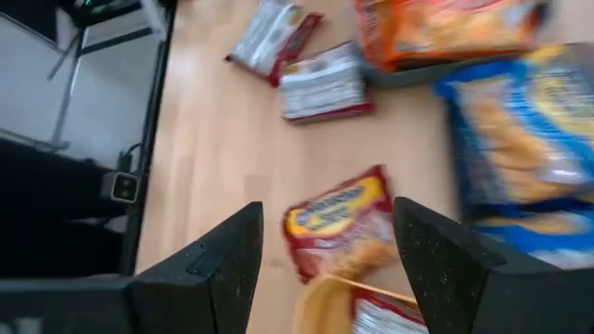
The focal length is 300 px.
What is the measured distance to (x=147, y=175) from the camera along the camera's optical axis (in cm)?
52.4

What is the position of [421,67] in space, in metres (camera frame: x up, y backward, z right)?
(0.119, -0.353, 0.147)

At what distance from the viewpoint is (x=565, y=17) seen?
14.74 inches

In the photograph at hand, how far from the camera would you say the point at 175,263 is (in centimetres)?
6.3

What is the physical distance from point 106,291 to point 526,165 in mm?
284

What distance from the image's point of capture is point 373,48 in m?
0.35

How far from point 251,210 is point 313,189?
0.32 meters

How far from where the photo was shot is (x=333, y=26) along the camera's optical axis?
48.8 centimetres

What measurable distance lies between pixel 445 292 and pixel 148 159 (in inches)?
21.76

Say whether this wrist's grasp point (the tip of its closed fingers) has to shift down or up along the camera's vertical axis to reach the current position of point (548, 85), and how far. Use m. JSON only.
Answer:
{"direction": "up", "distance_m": 0.088}

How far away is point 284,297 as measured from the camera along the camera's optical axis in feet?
1.25

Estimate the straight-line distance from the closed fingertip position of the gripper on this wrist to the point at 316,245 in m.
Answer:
0.26

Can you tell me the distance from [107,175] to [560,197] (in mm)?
569

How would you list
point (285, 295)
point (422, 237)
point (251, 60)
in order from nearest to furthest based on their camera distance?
point (422, 237) → point (285, 295) → point (251, 60)

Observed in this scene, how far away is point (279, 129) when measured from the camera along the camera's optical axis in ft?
1.51

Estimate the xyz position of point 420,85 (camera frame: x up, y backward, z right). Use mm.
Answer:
(112, -408, 169)

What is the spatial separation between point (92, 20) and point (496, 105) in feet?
2.73

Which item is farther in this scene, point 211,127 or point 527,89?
point 211,127

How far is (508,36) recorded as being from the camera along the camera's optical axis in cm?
29.9

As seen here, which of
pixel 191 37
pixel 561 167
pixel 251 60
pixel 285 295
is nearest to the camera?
pixel 561 167

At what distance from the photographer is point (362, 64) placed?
1.265 feet

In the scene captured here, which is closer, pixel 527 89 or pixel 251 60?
pixel 527 89

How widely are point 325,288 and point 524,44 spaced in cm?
32.8

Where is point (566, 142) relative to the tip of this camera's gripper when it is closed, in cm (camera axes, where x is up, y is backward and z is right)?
(3.8, -12.0, 19.8)

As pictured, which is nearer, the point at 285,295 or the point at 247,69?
the point at 285,295

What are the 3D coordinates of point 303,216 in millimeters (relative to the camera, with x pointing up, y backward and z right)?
(-62, -378, 8)

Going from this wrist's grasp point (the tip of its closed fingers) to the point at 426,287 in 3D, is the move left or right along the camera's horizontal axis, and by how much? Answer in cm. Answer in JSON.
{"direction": "right", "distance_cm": 2.5}
